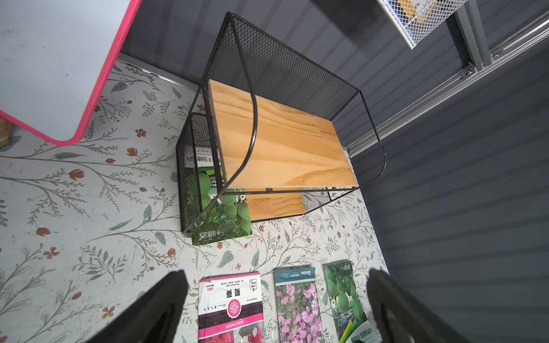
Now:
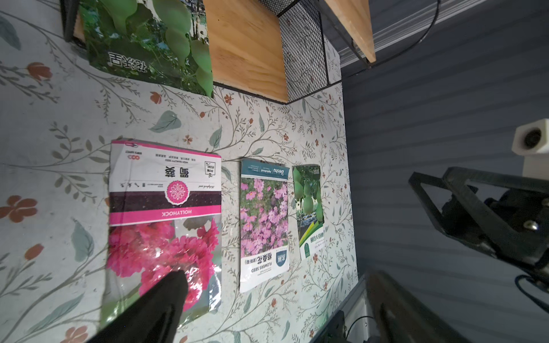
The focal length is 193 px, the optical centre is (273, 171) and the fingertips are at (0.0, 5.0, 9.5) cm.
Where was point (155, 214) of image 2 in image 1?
[221, 327]
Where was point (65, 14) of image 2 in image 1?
[182, 220]
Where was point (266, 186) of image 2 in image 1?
[297, 289]
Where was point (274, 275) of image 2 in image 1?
out of view
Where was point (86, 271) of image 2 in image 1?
out of view
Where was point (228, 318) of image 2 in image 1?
out of view
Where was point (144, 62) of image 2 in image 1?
[215, 230]
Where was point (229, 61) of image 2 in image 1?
[259, 205]
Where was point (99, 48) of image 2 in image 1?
[196, 233]
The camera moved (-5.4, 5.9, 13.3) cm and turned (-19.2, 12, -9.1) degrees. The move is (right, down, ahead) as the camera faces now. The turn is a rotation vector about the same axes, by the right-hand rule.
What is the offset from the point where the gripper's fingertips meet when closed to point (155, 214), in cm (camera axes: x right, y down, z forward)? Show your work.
In image 1: (221, 327)
Lens distortion: small, but non-square pixels can throw off triangulation
Depth ≈ 18.8 cm
Right of the camera ≈ -11.6 cm
Down from the camera ≈ 4.0 cm
Offset = (right, down, depth) - fingertips = (-11.6, 4.0, 18.8) - (0.0, 5.0, 9.5) = (-11.6, -1.0, 9.3) cm
Between the fingers? no
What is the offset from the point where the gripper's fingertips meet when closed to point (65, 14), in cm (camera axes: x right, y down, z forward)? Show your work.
In image 1: (182, 220)
Lens distortion: small, but non-square pixels can throw off triangulation
Depth ≈ 15.0 cm
Right of the camera ≈ -16.3 cm
Down from the camera ≈ -11.5 cm
Offset = (right, down, depth) - fingertips = (-16.3, -11.5, 15.0) - (0.0, 5.0, 9.5) = (-16.3, -16.5, 5.5) cm
Between the fingers? no
